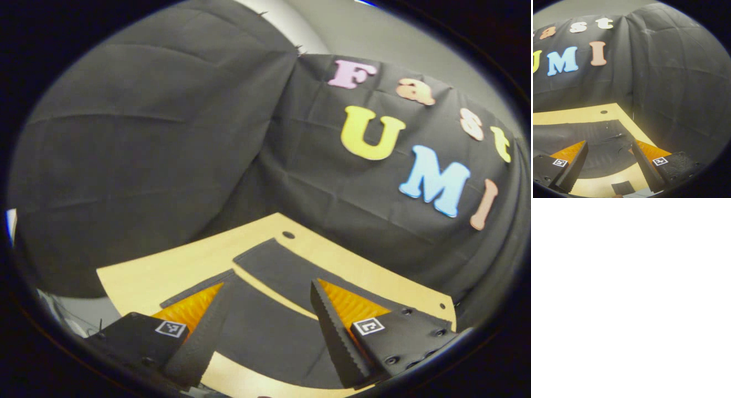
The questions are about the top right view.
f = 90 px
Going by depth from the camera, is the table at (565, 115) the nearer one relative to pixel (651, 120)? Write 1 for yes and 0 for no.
1

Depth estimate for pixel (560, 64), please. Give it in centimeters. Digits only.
63.5

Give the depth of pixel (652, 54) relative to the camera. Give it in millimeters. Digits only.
676

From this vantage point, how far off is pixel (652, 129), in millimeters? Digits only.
785

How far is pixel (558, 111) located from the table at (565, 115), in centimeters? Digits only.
17.3

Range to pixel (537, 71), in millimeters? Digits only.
529

